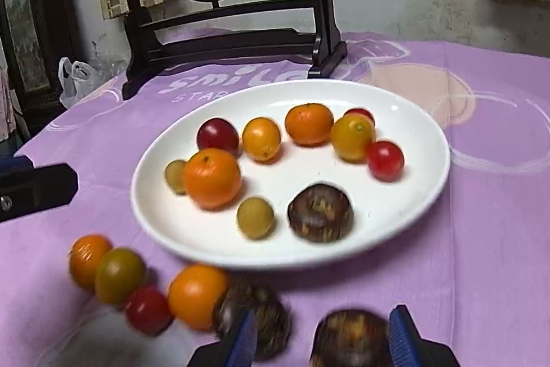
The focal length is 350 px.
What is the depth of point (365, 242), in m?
0.184
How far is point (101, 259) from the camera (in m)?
0.200
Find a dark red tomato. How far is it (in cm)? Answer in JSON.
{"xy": [216, 133], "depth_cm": 28.0}
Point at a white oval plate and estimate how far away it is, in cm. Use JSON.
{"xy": [206, 237], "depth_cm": 23.6}
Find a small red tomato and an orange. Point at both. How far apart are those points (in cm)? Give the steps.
Small red tomato: pixel (384, 155), depth ~ 25.1 cm
Orange: pixel (212, 181), depth ~ 23.5 cm
Gap in the image plane ~ 12.6 cm
Depth gap = 25.1 - 23.5 = 1.6 cm
Distance = sqrt(gap in the image plane**2 + depth gap**2) = sqrt(12.6**2 + 1.6**2) = 12.7 cm
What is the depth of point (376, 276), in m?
0.211
